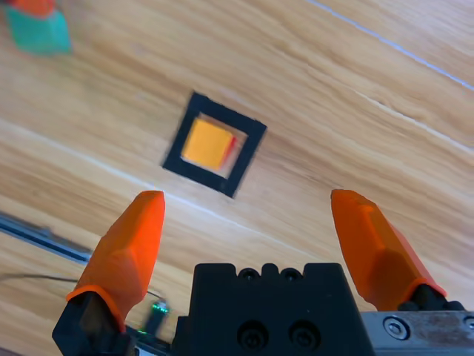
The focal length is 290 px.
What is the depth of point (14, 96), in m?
0.336
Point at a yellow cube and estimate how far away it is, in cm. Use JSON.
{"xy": [208, 144], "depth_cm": 35.1}
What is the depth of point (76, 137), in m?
0.348
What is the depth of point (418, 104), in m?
0.363
